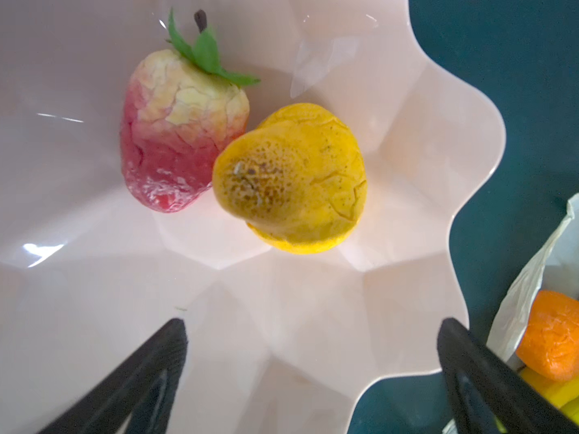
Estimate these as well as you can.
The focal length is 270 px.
Prompt: are your jaws right of the pink bowl located at (51, 285)?
Options: No | Yes
Response: Yes

Prompt: Toward the speckled yellow-orange pear located at (292, 179) in the image: is the pink bowl located at (51, 285) moved up or down?
Options: down | up
Response: up

Prompt: With a forward move of 47 mm, do the fingertips end up short of where they'd be level with the speckled yellow-orange pear located at (292, 179)?
Options: Yes | No
Response: No

